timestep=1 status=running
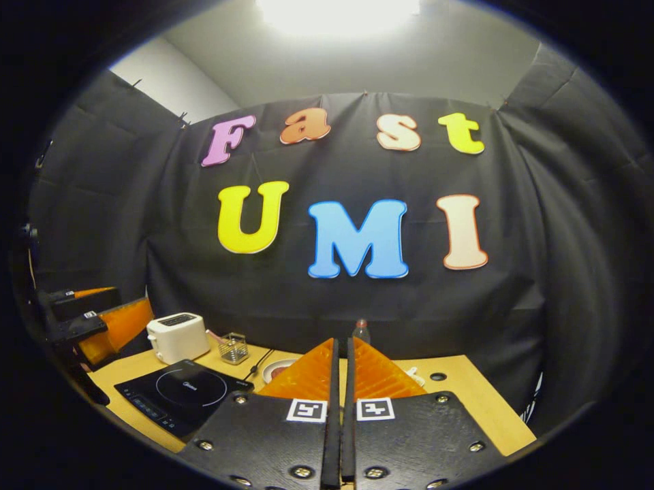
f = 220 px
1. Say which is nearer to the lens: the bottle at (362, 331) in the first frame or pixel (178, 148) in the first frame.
the bottle at (362, 331) in the first frame
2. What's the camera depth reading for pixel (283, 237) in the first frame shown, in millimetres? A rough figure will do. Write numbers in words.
eight hundred eleven millimetres
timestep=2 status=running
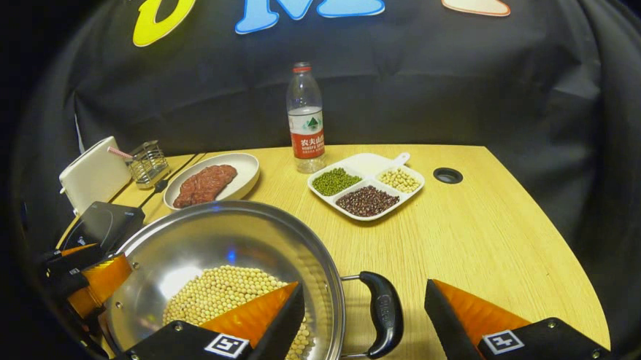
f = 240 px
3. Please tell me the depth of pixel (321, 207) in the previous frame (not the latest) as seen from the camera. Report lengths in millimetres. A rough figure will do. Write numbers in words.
seven hundred ninety-four millimetres
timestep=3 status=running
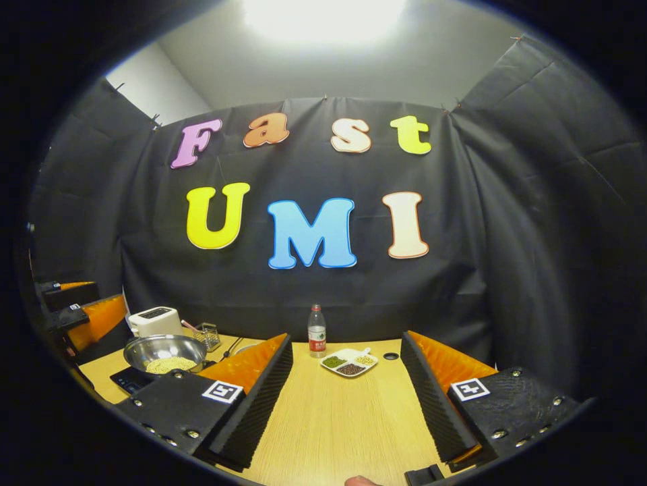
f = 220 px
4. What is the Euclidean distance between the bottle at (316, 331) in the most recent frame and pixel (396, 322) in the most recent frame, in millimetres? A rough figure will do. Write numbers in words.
three hundred thirty millimetres
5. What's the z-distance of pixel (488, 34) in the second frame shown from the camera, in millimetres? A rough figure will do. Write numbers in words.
three hundred six millimetres
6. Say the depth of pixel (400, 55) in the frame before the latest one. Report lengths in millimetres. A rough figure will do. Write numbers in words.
four hundred millimetres
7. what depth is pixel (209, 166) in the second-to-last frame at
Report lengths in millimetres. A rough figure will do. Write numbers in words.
four hundred ninety-six millimetres
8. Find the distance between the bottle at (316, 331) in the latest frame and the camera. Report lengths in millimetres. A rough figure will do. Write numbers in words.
six hundred seventy-one millimetres
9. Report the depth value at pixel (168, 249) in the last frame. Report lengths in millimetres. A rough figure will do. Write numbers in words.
eight hundred fifty-five millimetres
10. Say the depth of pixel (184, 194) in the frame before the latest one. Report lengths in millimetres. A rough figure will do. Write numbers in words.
four hundred millimetres
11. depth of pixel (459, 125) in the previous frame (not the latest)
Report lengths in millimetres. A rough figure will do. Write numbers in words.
four hundred forty-four millimetres
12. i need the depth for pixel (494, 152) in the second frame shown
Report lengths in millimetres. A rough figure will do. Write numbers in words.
four hundred forty-two millimetres
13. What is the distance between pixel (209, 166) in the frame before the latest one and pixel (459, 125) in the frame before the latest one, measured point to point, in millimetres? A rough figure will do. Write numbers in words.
five hundred seventy-four millimetres
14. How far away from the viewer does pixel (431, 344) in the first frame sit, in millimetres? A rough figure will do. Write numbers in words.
six hundred twenty-eight millimetres
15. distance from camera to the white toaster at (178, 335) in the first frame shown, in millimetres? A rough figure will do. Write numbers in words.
five hundred fourteen millimetres
